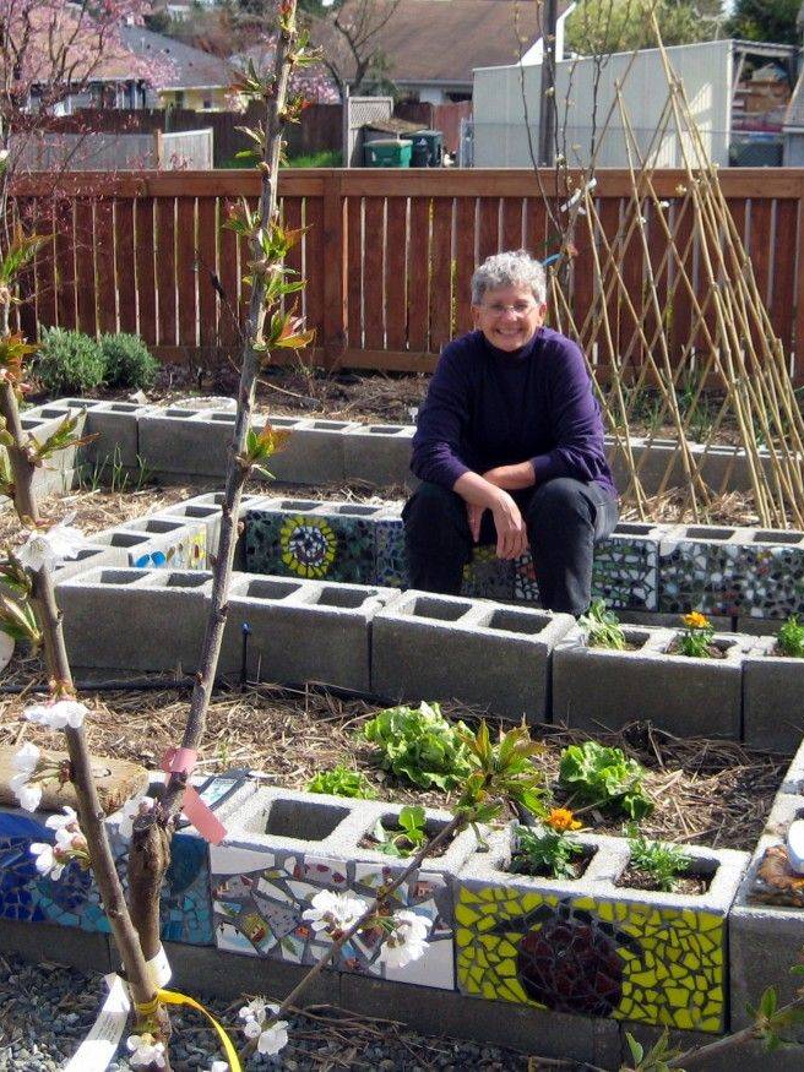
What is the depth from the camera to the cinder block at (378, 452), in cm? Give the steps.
Edge pixels: (342, 454), (410, 454)
Real size across the view ~ 26.9 cm
Size in pixels = 410 - 342 = 68 px
Focal length ~ 1610 px
Distance from the camera = focal length * real size / size in pixels = 1610 * 26.9 / 68 = 636.9 cm
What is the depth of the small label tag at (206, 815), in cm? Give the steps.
Edge pixels: (184, 791), (223, 841)
Real size across the view ~ 8.0 cm
Size in pixels = sqrt((223 - 184)**2 + (841 - 791)**2) = 63 px
Distance from the camera = focal length * real size / size in pixels = 1610 * 8.0 / 63 = 204.4 cm
